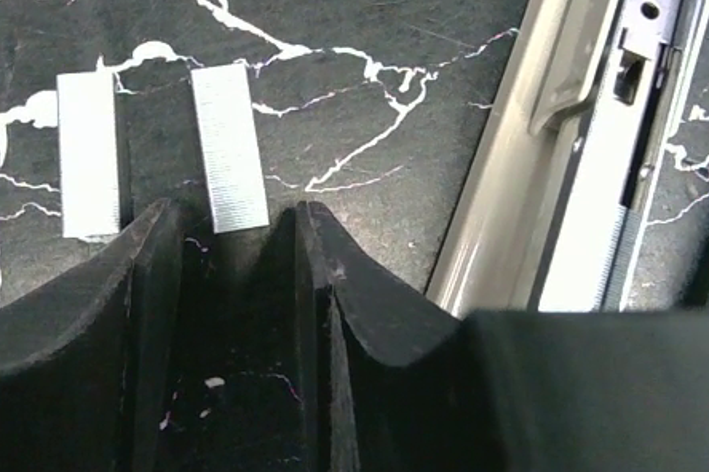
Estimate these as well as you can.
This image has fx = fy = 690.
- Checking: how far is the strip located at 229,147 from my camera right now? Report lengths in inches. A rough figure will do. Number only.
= 6
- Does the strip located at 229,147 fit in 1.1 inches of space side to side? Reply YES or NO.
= YES
